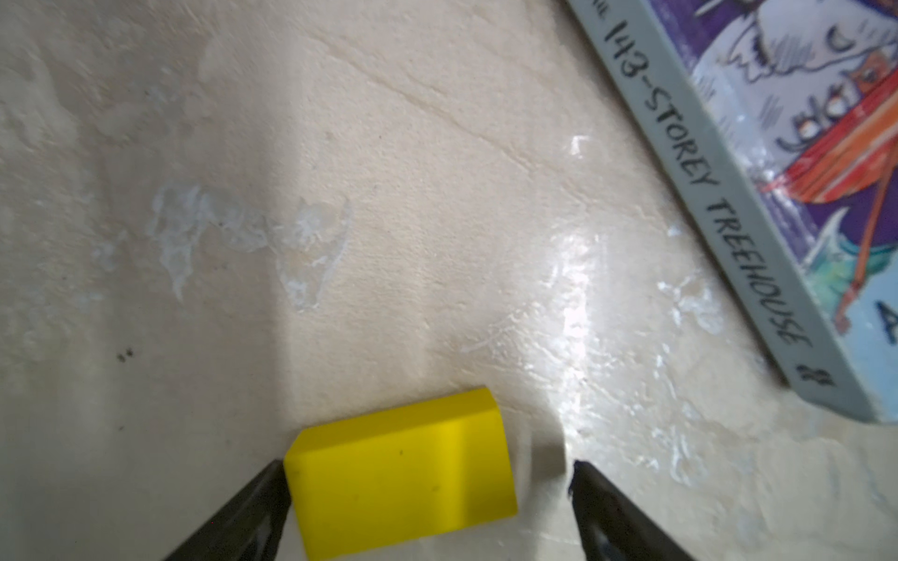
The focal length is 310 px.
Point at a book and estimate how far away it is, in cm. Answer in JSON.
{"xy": [759, 86], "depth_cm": 7.3}
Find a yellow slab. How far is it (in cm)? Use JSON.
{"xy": [394, 476], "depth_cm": 8.6}
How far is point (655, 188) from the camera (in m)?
0.097
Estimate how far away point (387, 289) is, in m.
0.097
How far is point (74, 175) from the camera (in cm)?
9.2
